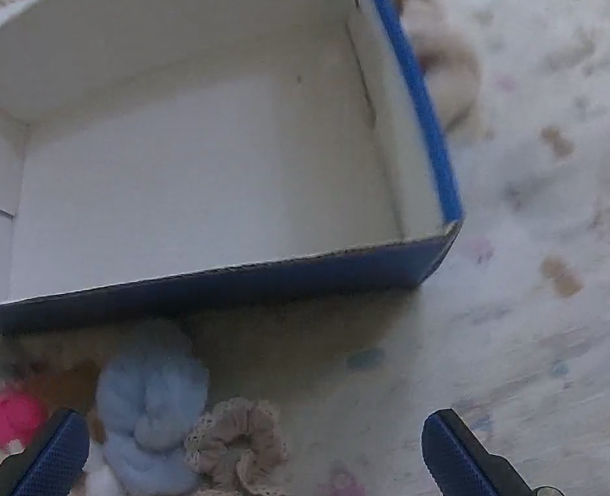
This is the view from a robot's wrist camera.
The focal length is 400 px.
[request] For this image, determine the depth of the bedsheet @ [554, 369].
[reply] Around 0.170 metres
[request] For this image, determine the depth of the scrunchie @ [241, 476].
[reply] Around 0.164 metres
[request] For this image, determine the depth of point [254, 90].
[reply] Around 0.272 metres
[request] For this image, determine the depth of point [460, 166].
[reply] Around 0.245 metres
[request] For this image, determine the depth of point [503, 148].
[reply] Around 0.244 metres
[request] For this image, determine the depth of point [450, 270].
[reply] Around 0.212 metres
